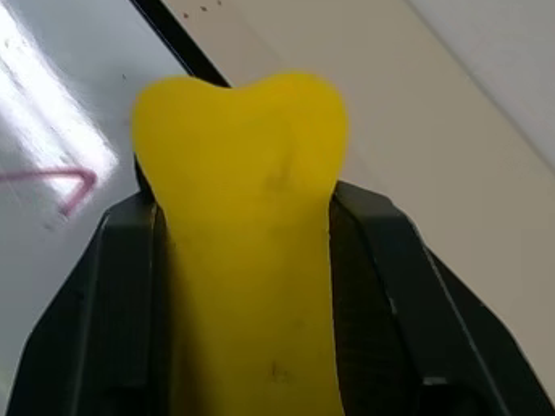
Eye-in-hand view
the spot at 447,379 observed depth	7 centimetres.
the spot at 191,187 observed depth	9 centimetres.
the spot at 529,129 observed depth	14 centimetres.
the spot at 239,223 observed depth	9 centimetres.
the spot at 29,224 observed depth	11 centimetres.
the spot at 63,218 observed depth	11 centimetres.
